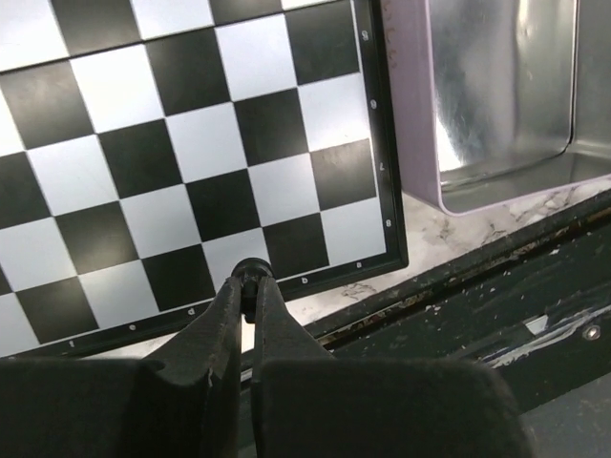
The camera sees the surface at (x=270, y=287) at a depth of 5.1in.
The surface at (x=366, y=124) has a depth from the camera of 8.2in.
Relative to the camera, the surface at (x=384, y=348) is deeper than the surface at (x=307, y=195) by 2.5in.
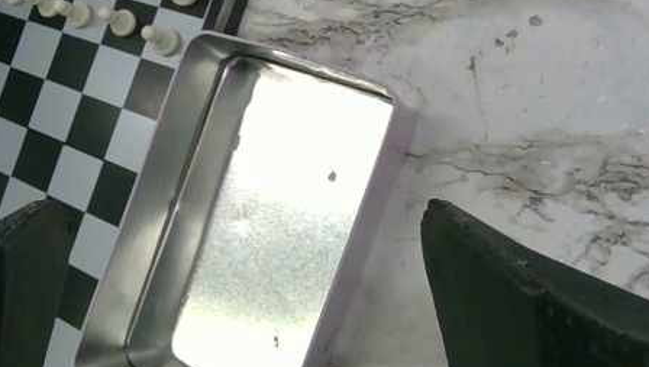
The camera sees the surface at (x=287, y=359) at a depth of 13.0in.
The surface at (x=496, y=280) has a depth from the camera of 4.1in.
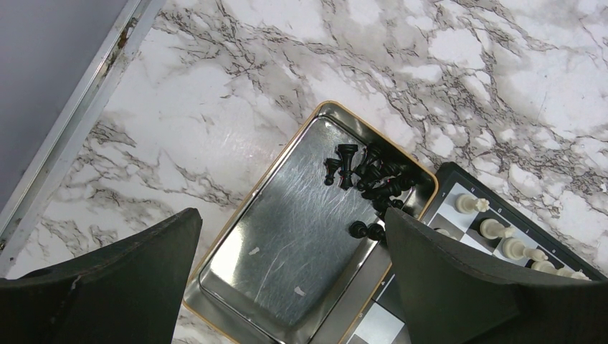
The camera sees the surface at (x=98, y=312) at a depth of 2.9in.
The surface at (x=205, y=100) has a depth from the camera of 11.0in.
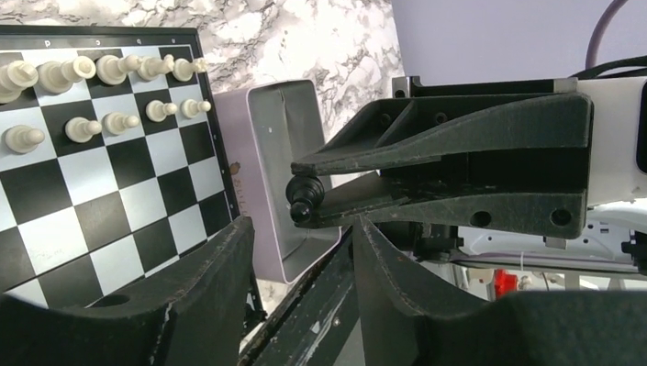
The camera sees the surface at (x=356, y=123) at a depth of 7.9in.
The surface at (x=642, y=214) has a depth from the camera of 13.9in.
